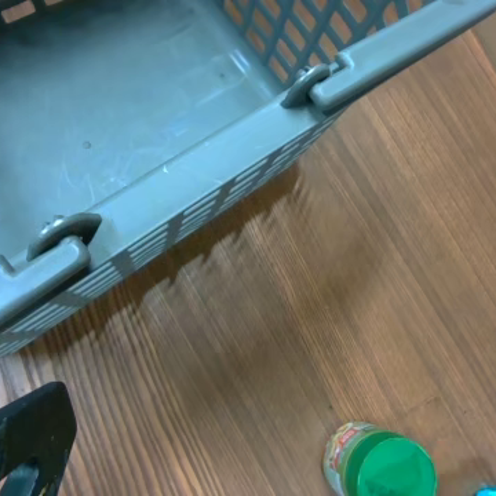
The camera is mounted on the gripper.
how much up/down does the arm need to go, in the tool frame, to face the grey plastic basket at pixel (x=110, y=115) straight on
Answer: 0.2 in up
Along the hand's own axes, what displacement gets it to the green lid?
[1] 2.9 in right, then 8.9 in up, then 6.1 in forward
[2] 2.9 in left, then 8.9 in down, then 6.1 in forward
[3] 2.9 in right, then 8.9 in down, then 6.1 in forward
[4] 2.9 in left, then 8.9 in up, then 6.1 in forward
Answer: [3]
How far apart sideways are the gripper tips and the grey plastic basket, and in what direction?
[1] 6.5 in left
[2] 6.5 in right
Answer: [1]
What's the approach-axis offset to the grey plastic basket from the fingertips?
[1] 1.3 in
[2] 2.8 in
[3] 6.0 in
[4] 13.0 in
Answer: [4]
